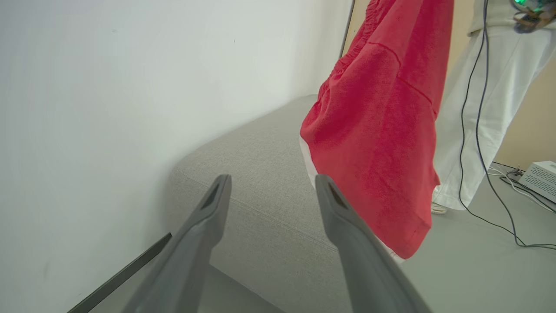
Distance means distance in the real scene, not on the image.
Prompt: How far are point (216,125) and point (75,41) from each other?
Response: 391 mm.

Prompt: Along the viewing direction, how far away is point (216,125)?
Response: 668 mm.

Prompt: Measure point (445,225) to point (60,26), straight line.
Response: 1292 mm.

Prompt: Can you tell if point (499,208) is closer to the camera than point (502,89)?
Response: No.

Prompt: distance between point (502,89) and point (499,208)?
Response: 786 mm.

